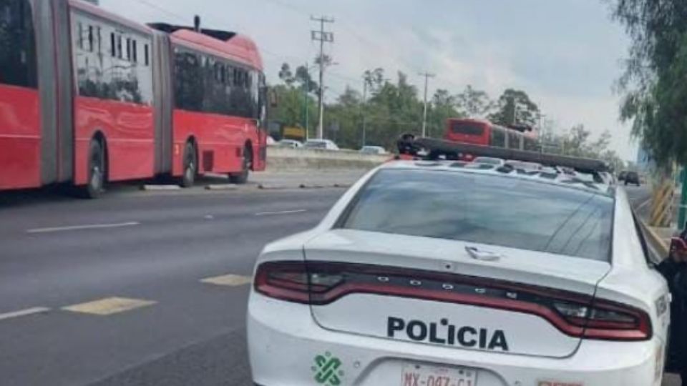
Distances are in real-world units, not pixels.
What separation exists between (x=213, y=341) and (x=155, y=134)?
17.1 metres

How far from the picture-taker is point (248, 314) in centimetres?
475

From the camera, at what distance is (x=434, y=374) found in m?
4.29

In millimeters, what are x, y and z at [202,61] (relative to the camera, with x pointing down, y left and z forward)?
(-3356, 3612, 27062)

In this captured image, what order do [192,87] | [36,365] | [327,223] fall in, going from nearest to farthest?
1. [327,223]
2. [36,365]
3. [192,87]

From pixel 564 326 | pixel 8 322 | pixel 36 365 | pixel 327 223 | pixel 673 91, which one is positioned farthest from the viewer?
pixel 673 91

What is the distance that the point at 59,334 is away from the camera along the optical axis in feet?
25.2

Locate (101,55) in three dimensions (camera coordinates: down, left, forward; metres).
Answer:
(-2.66, 4.68, 20.45)

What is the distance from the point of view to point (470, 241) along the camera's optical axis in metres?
5.02

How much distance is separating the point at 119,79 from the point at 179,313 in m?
13.4

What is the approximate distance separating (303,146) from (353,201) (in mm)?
64675

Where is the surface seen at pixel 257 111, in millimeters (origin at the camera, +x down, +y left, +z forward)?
(-2462, 2592, 32094)

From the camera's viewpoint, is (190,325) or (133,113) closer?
(190,325)

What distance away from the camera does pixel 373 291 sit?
4445 millimetres

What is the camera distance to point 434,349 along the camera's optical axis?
4312mm

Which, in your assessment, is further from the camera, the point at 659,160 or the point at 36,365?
the point at 659,160

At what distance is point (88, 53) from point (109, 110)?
164cm

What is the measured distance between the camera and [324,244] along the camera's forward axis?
4.73 meters

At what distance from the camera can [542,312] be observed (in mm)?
4332

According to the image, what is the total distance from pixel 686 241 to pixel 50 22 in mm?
13955

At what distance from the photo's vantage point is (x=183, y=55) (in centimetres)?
2577

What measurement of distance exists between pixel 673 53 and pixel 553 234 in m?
19.2

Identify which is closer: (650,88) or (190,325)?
(190,325)
